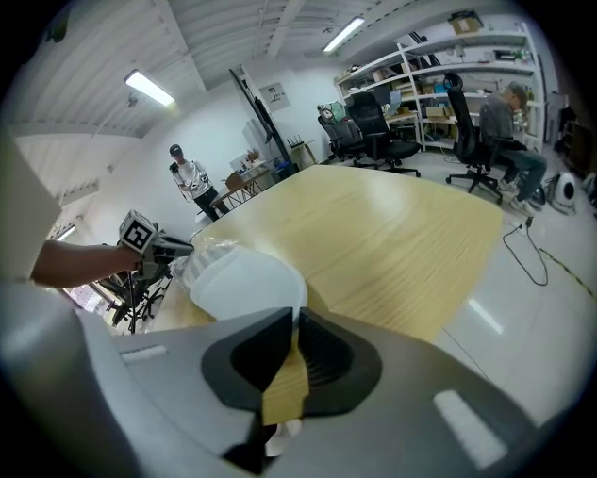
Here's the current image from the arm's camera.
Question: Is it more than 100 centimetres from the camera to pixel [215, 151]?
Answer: Yes.

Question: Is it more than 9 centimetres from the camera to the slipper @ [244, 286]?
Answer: Yes.

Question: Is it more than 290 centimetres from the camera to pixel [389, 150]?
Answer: No.

